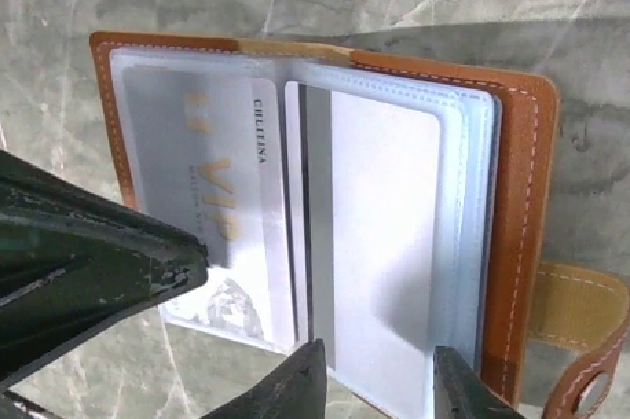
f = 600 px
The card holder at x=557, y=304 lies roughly 5 centimeters from the fingertips.
